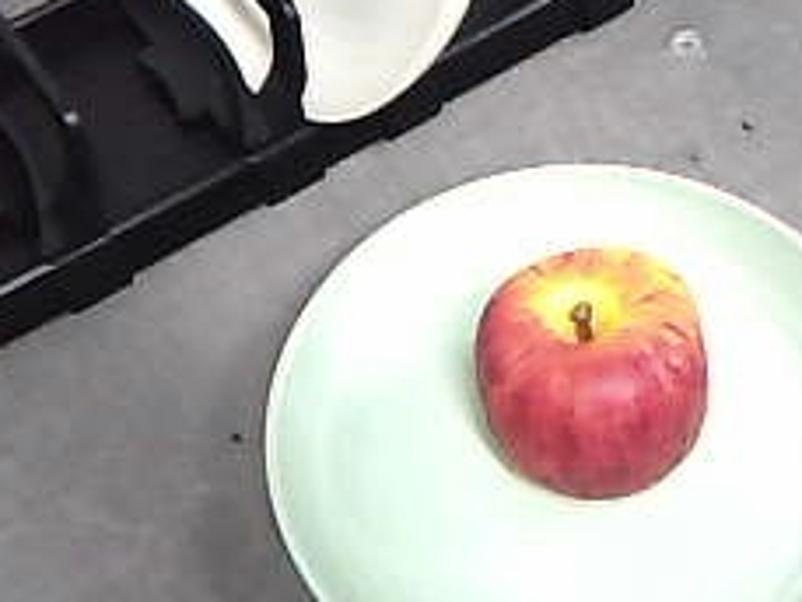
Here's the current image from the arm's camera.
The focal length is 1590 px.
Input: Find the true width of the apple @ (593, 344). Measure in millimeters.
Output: 68 mm
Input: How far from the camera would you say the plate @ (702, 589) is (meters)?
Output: 0.481 m
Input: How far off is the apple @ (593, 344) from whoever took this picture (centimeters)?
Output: 45.2 cm
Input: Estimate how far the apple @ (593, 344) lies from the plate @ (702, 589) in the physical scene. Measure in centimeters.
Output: 8.6 cm
